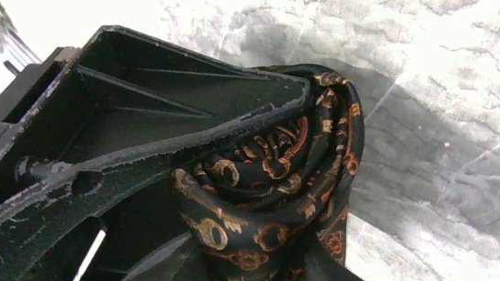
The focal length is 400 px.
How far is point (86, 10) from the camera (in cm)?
30.0
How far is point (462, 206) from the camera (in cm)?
13.5
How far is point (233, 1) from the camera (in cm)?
16.6
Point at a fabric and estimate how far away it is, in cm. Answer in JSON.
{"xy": [262, 196], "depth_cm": 12.3}
